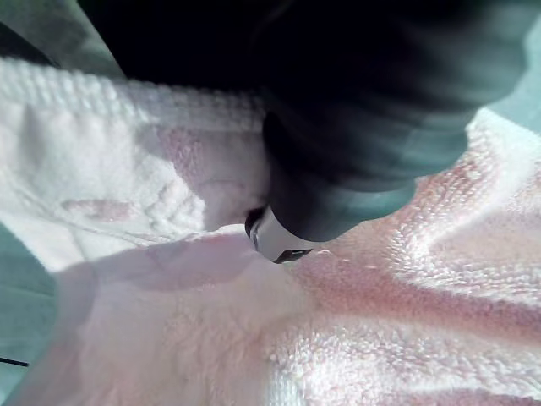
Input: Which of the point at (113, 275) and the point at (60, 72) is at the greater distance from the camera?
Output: I'd go with the point at (113, 275).
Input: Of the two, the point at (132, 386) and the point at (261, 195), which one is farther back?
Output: I'd go with the point at (132, 386).
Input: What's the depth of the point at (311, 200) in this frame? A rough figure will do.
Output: That's 7 cm.
